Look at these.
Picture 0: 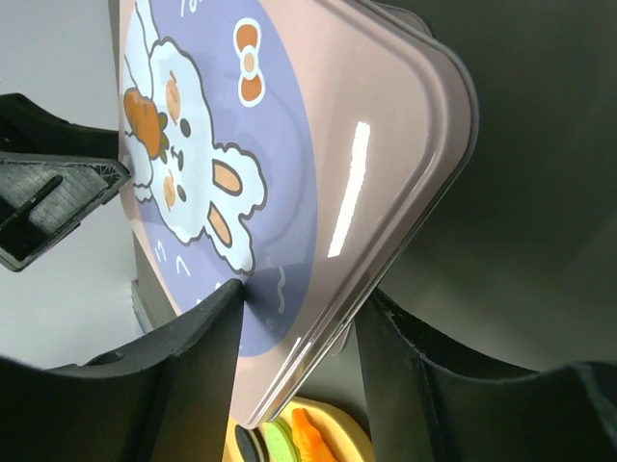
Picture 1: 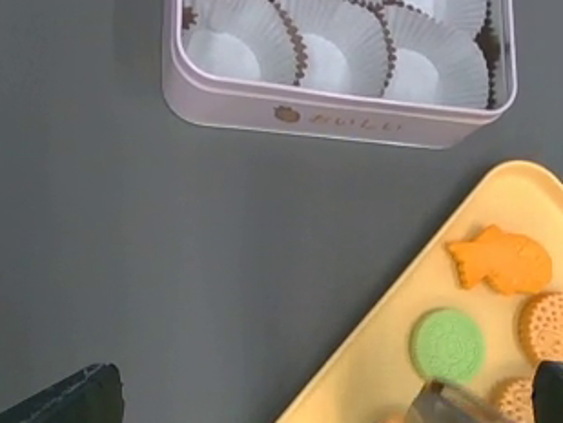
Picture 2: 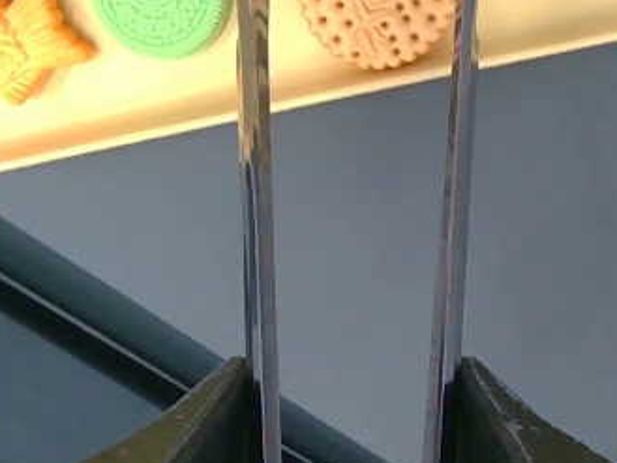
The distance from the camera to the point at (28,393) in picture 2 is 30 centimetres.
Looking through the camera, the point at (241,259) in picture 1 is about 38 centimetres away.
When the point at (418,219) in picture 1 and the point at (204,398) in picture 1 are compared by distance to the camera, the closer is the point at (204,398) in picture 1.
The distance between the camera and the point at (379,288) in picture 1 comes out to 40 centimetres.
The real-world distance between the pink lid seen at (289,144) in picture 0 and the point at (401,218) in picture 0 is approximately 4 centimetres.
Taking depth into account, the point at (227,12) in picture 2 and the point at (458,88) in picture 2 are 8 centimetres apart.
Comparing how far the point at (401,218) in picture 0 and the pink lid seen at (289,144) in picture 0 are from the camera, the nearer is the point at (401,218) in picture 0.
